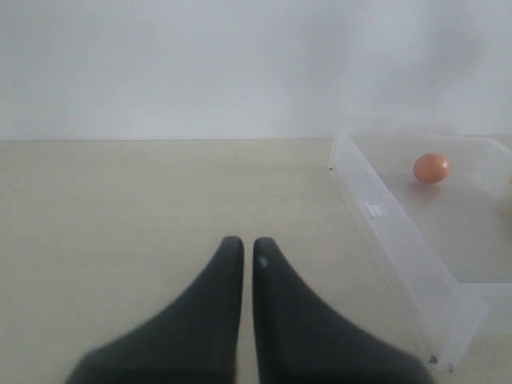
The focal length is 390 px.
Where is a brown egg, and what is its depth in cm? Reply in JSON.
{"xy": [433, 168], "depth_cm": 54.1}
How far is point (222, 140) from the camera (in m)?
0.686
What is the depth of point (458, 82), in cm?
69.5
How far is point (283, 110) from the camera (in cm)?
68.1
